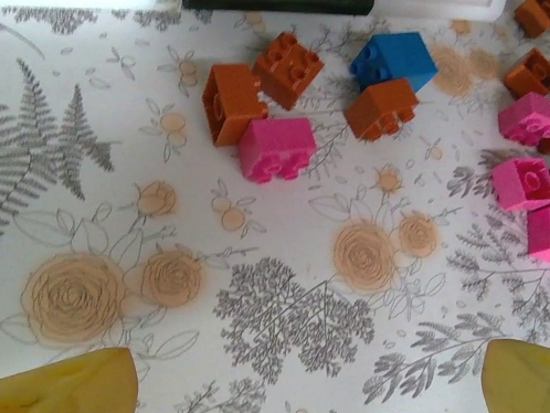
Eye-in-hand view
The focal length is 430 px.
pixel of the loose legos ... (275, 148)
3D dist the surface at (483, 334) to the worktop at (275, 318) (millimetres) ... 132
